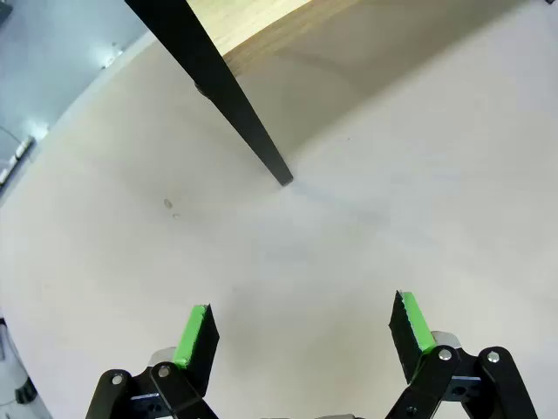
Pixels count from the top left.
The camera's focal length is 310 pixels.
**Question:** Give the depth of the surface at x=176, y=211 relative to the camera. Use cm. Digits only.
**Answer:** 25.9

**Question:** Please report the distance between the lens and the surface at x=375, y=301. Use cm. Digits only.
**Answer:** 23.4

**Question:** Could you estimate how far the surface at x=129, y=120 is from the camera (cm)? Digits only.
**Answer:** 27.3

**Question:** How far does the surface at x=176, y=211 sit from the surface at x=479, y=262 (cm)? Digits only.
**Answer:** 25.9

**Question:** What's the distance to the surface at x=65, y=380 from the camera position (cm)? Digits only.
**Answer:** 26.2

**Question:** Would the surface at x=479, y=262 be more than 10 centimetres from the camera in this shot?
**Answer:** Yes.

